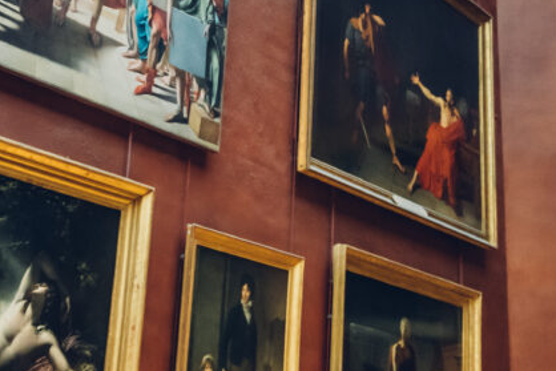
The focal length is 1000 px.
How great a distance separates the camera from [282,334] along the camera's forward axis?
788 centimetres

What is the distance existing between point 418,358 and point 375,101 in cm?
235

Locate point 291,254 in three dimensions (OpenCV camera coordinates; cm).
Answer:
(10, 54, 805)

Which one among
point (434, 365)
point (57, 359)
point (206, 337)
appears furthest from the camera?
point (434, 365)

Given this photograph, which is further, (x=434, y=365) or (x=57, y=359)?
(x=434, y=365)

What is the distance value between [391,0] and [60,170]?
15.7 feet

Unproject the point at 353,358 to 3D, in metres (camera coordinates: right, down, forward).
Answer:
(0.61, 1.44, 8.61)

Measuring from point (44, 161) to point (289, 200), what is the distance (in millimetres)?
2789

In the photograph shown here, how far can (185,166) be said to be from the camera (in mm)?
7428

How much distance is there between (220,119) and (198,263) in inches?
45.4

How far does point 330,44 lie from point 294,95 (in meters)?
0.64

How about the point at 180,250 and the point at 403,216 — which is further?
the point at 403,216

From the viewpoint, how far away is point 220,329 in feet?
24.0

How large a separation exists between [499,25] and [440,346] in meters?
4.48

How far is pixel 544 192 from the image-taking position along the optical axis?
1170cm

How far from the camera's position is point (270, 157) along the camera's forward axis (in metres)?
8.26

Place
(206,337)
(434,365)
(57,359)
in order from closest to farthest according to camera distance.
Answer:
(57,359)
(206,337)
(434,365)

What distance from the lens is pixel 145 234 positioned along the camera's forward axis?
21.9ft

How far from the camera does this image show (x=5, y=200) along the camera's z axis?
231 inches

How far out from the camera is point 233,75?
8068 mm

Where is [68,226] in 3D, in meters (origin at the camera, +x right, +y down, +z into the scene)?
(-1.32, 0.26, 6.24)

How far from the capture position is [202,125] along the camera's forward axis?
24.5ft

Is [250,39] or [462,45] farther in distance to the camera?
[462,45]
